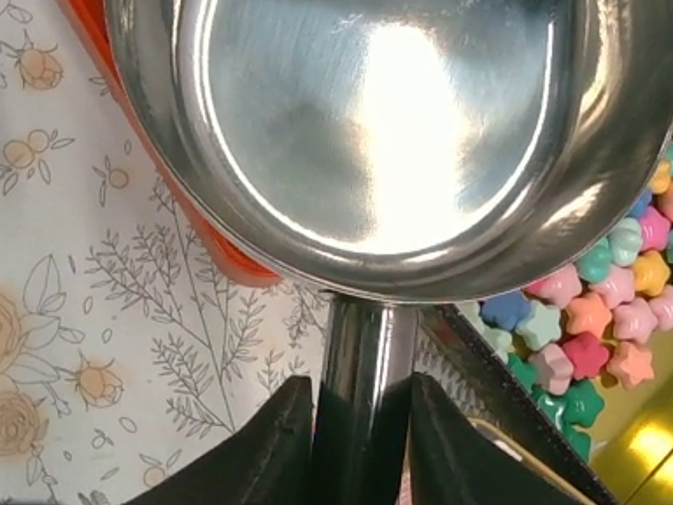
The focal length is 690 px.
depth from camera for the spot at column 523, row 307 0.32 metres
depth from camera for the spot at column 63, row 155 0.31 metres
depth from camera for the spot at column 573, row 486 0.28 metres
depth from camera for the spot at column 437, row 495 0.09 metres
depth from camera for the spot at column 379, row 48 0.14 metres
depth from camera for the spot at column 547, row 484 0.08 metres
